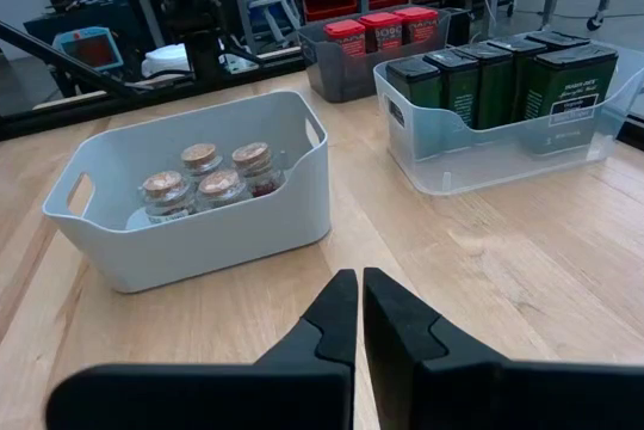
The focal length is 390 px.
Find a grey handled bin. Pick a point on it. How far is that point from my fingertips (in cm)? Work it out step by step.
Where the fingertips would meet: pixel (359, 282), depth ≈ 10.9 cm
Grey handled bin: pixel (147, 256), depth ≈ 26.0 cm
Ahead = object depth - fingertip depth = 26.0 - 10.9 = 15.1 cm
Right of the fingertips ≈ -12.8 cm
Down from the fingertips ≈ 0.8 cm
Distance = √(ahead² + right² + down²) = √(15.1² + (-12.8)² + 0.8²) = 19.8 cm
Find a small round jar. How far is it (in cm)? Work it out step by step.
Location: (264, 177)
Edge pixels: (244, 176), (271, 161)
Span in pixels = √((271 - 244)² + (176 - 161)²) = 31 px
Physical span ≈ 2.3 cm
Depth = focal length × physical span / span in pixels = 390 × 2.3 / 31 = 28.9 cm
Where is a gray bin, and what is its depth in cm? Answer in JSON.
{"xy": [340, 73], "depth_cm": 50.8}
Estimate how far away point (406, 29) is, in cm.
52.7
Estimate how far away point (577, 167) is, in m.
0.33
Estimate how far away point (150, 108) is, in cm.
64.6
